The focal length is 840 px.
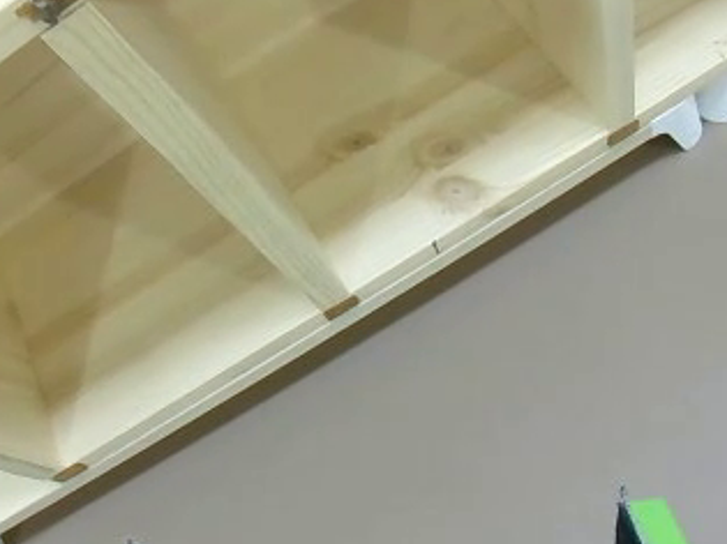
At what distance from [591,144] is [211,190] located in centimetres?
22.3

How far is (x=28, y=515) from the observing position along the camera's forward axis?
0.505 meters

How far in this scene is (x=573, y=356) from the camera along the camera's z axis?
0.475m

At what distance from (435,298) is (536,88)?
141 millimetres

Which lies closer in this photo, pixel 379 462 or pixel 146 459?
pixel 379 462

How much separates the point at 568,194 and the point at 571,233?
0.089ft

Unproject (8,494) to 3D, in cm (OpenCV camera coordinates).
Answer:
(-23.2, 14.6, 50.0)

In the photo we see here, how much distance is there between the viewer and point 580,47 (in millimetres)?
409

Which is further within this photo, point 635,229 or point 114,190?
point 114,190

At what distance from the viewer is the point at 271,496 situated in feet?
1.632

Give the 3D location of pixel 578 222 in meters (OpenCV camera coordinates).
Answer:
(0.132, -0.031, 0.504)

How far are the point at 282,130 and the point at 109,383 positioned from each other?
18.7 centimetres

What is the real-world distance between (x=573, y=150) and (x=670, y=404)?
15.1 centimetres

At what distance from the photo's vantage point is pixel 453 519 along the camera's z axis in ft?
1.511

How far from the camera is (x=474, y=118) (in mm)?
471

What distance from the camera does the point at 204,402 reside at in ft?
1.558

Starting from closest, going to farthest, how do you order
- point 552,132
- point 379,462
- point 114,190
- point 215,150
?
point 215,150 → point 552,132 → point 379,462 → point 114,190

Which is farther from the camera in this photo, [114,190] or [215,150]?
[114,190]

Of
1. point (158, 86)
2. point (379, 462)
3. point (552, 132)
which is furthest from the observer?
point (379, 462)

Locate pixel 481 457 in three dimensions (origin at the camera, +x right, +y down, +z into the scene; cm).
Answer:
(6.8, 10.6, 46.9)

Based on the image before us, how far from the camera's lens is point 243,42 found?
51.4 cm

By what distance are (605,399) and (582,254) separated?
9.0cm

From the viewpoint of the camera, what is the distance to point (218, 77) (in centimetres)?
51.5
